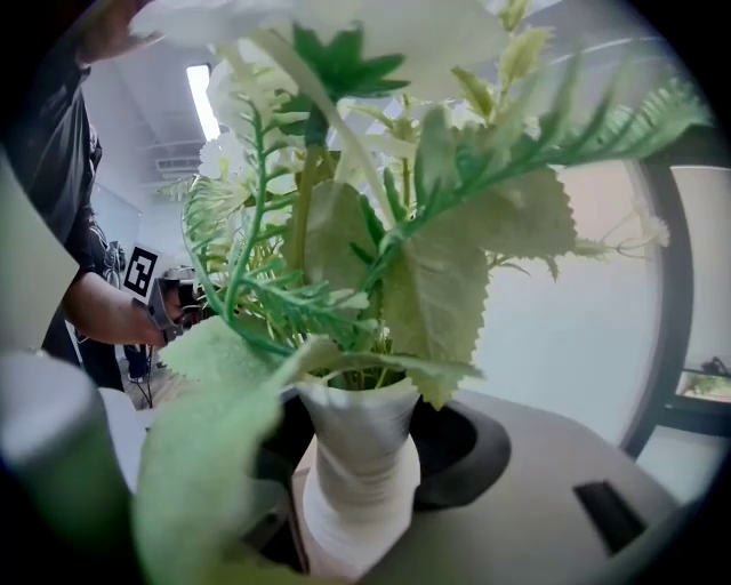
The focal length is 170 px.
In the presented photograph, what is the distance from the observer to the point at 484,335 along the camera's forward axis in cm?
68.9

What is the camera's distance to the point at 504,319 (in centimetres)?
61.5

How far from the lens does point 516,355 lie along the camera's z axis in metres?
0.553

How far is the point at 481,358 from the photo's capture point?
27.22 inches

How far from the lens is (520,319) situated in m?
0.555

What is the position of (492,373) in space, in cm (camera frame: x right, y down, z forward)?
(56.7, 34.9, 63.4)

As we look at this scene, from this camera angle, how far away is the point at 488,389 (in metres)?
0.641

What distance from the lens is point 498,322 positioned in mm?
636

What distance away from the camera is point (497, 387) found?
1.986 ft

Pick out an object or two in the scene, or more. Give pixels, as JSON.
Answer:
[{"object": "small white vase", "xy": [363, 458]}]
